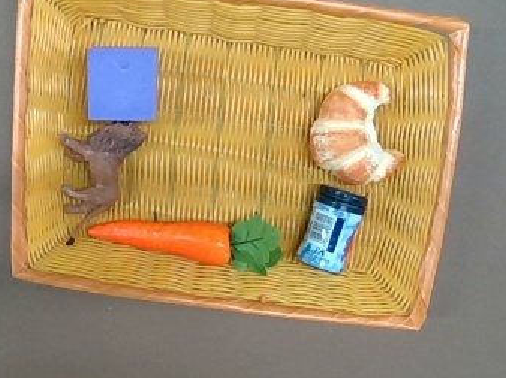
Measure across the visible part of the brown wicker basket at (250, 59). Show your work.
Real size ≈ 39.7 cm
Edge pixels: (14, 122), (452, 176)
Apparent size = √((452 − 14)² + (176 − 122)²) = 441 px
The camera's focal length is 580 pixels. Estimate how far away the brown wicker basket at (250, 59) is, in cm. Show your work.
Depth = focal length × real size / apparent size = 580 × 39.7 / 441 = 52.2 cm
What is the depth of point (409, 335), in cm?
61.1
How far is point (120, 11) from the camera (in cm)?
53.3
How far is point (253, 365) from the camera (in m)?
0.615
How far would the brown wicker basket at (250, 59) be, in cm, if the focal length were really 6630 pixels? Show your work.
Depth = focal length × real size / apparent size = 6630 × 39.7 / 441 = 596.9 cm
